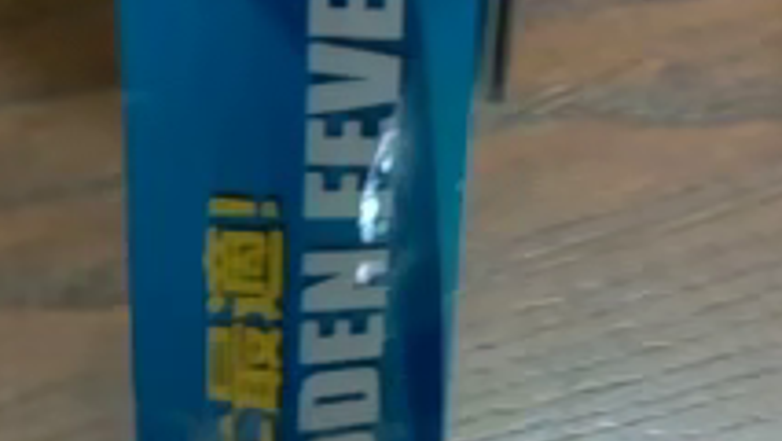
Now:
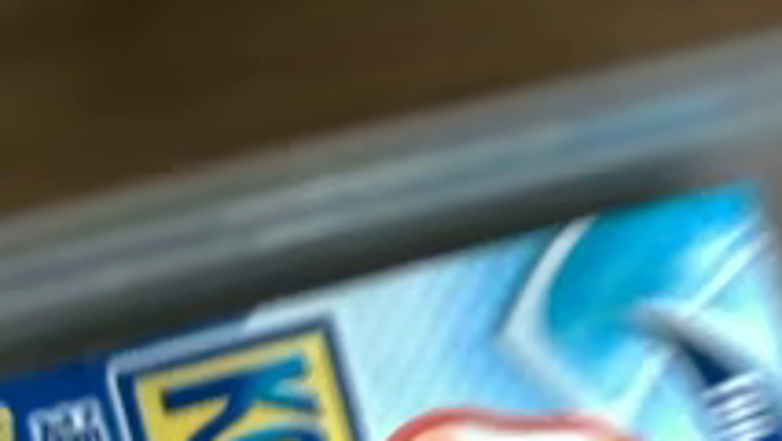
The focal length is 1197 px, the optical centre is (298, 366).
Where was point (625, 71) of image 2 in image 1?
out of view
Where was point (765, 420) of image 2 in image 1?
out of view
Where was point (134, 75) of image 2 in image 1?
out of view
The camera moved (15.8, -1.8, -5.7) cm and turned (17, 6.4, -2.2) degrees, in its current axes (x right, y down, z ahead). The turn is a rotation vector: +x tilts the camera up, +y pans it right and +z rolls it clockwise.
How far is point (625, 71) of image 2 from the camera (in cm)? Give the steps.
Same point in image 1: out of view, so can't triangulate
Depth by eye ≈ 25.1 cm
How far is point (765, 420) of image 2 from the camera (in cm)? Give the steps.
Same point in image 1: out of view, so can't triangulate
Depth by eye ≈ 22.0 cm
